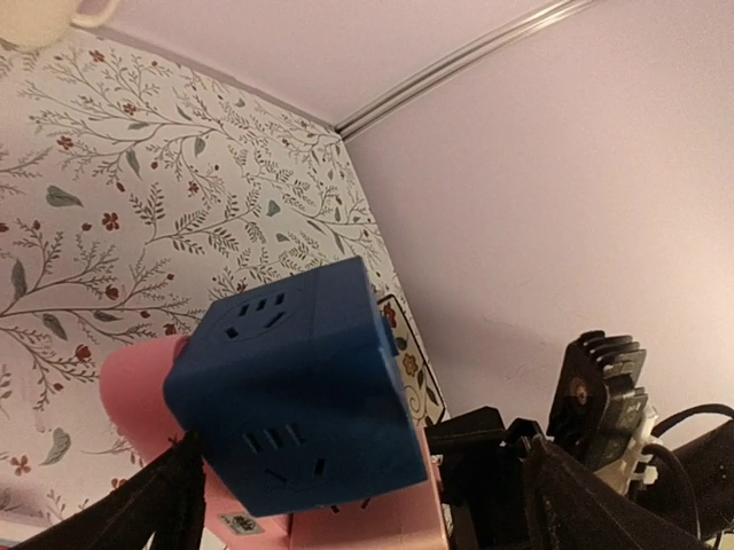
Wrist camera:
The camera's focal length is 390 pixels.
Q1. How far off is the cube seen at (x=297, y=384) from whoever took this picture?
Options: 87 millimetres | 235 millimetres | 143 millimetres
A1. 87 millimetres

Q2. How much is the distance from the point at (x=377, y=171) to the cube seen at (x=297, y=384)?
Options: 2785 millimetres | 717 millimetres | 1127 millimetres | 1772 millimetres
A2. 717 millimetres

Q3. Using depth, how far is the point at (x=328, y=71) from the point at (x=410, y=122)?
Options: 102 millimetres | 414 millimetres | 51 millimetres | 206 millimetres
A3. 206 millimetres

Q4. Verify: the point at (x=410, y=122) has smaller depth from the camera than the point at (x=328, y=71).
Options: Yes | No
A4. No

